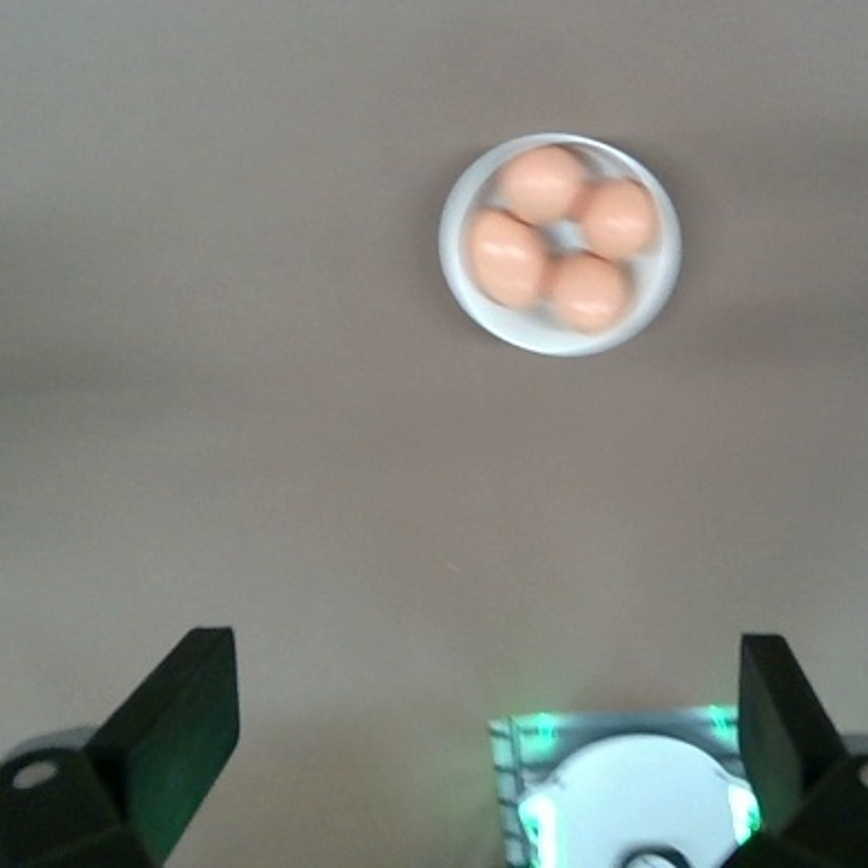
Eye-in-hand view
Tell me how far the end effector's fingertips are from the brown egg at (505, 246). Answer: 31.4 cm
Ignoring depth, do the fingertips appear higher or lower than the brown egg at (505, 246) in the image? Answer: lower
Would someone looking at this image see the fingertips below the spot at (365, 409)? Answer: yes
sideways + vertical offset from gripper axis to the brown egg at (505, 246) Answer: left 1.1 cm, up 7.5 cm
